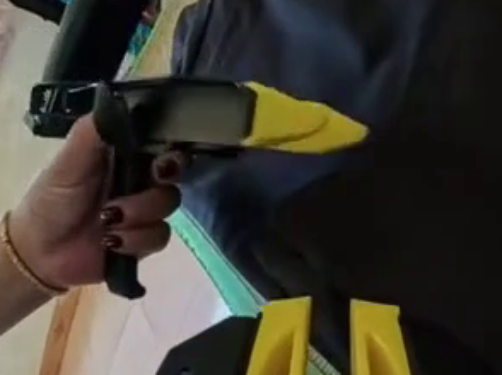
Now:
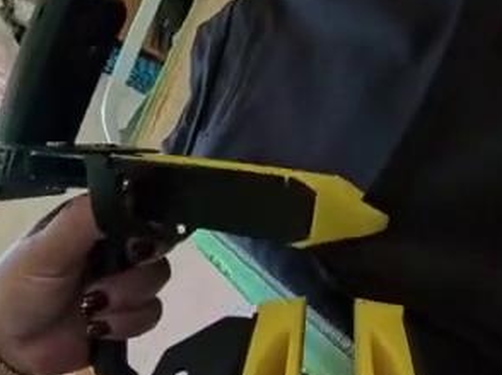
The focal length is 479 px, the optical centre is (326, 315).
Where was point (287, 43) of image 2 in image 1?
[260, 40]
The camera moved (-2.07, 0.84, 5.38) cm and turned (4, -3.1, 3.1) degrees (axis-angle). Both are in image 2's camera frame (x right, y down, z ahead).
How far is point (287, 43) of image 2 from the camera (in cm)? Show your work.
Match in image 1: (260, 40)
Lens distortion: too large to triangulate
Depth ≈ 40.1 cm
